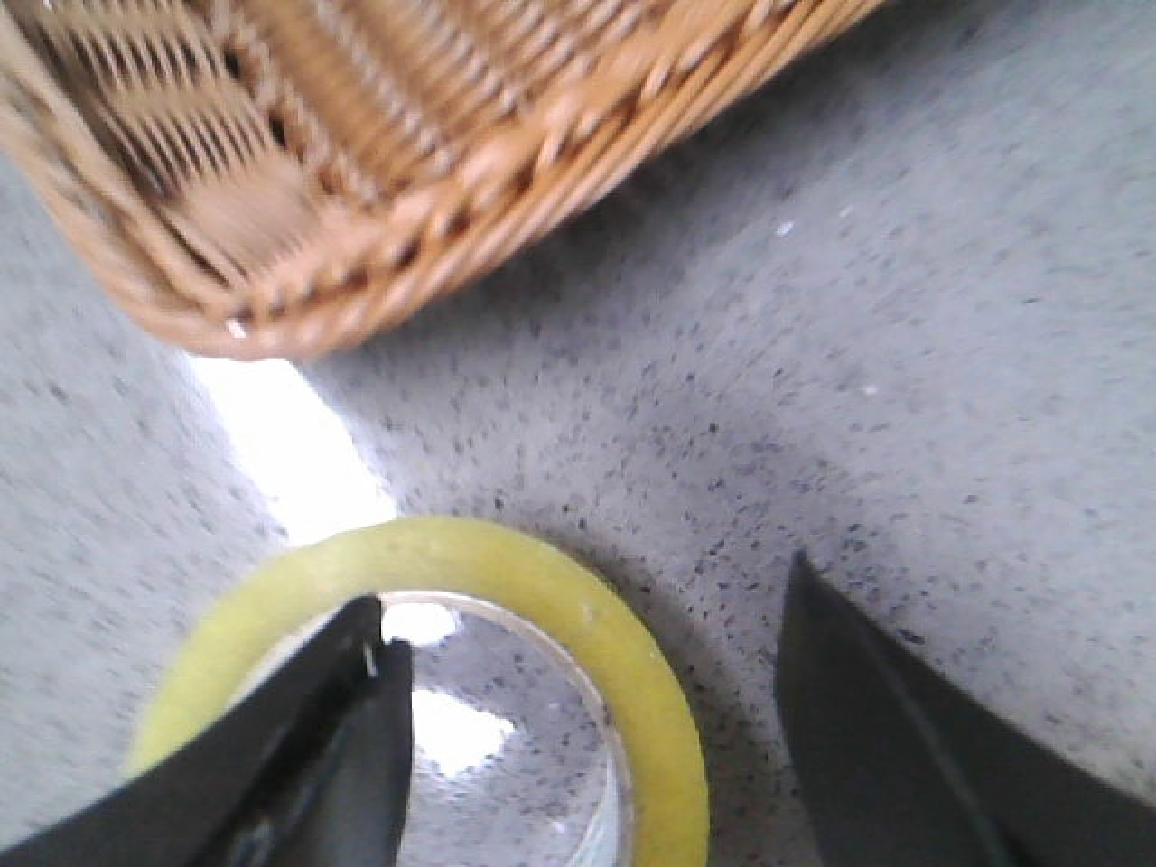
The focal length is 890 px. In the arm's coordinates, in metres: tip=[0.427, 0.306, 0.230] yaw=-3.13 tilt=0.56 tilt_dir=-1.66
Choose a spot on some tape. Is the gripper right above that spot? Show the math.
Tape: at (492, 564)
Going straight down, the gripper lands at: (576, 636)
Gap right in the image ~ -0.017 m
Gap up in the image ~ 0.014 m
Image right, in the arm's axes = (cos(yaw), sin(yaw)) = (cos(-3.13), sin(-3.13)) = (-1.000, -0.012)
Image up, in the arm's axes = (-sin(yaw), cos(yaw)) = (0.012, -1.000)
Move = gap right * image right + gap up * image up = -0.017 * (-1.000, -0.012) + 0.014 * (0.012, -1.000) = (0.017, -0.014) m
Target = tip + move = (0.427, 0.306) + (0.017, -0.014) = (0.444, 0.292) m
Length of the move = sqrt(0.017**2 + (-0.014)**2) = 0.022 m
Lined up (within 0.02 m)? 0.022 >= 0.02, so no
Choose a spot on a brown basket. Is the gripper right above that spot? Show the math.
Brown basket: at (275, 172)
Going straight down, the gripper lands at: (576, 636)
Gap right in the image ~ -0.065 m
Gap up in the image ~ 0.102 m
Image right, in the arm's axes = (cos(yaw), sin(yaw)) = (cos(-3.13), sin(-3.13)) = (-1.000, -0.012)
Image up, in the arm's axes = (-sin(yaw), cos(yaw)) = (0.012, -1.000)
Move = gap right * image right + gap up * image up = -0.065 * (-1.000, -0.012) + 0.102 * (0.012, -1.000) = (0.066, -0.101) m
Target = tip + move = (0.427, 0.306) + (0.066, -0.101) = (0.493, 0.205) m
Length of the move = sqrt(0.066**2 + (-0.101)**2) = 0.121 m
Lined up (within 0.02 m)? 0.121 >= 0.02, so no
